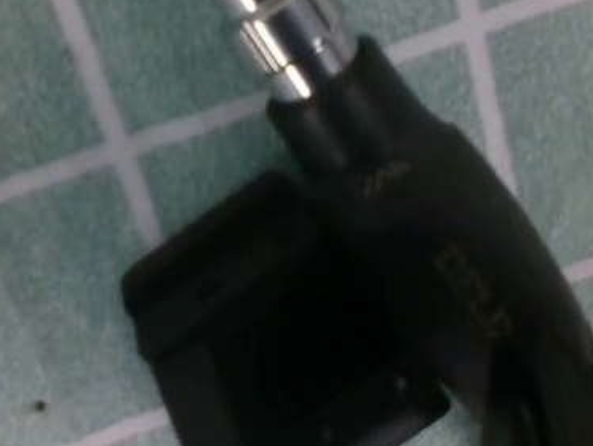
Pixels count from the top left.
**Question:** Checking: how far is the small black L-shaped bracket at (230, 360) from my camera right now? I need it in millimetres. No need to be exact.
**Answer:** 117

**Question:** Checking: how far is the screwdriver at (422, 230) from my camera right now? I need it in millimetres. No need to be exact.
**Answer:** 109

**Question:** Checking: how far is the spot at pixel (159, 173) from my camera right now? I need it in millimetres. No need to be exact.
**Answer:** 123

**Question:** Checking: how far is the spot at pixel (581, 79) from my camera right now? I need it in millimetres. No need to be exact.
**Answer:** 131

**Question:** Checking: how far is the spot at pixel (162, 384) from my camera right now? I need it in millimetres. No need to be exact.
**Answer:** 119

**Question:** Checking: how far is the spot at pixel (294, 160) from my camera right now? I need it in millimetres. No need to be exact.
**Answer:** 126

